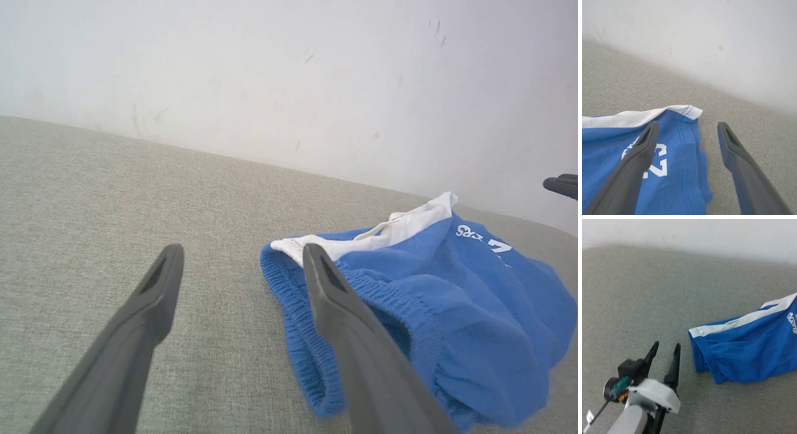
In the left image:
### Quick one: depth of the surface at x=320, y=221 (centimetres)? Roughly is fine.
About 30 centimeters

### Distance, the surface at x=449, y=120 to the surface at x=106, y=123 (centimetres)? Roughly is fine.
About 57 centimeters

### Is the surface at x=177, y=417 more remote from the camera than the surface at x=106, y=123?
No

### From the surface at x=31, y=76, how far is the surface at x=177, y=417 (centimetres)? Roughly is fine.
About 51 centimeters

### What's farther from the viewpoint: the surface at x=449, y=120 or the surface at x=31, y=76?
The surface at x=449, y=120

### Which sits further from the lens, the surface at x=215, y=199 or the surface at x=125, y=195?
The surface at x=215, y=199

